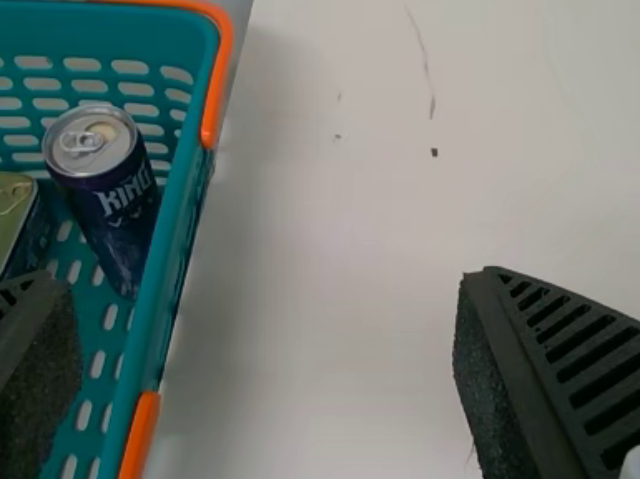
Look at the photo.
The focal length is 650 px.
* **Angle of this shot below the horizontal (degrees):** 59
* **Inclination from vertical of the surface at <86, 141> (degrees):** 88
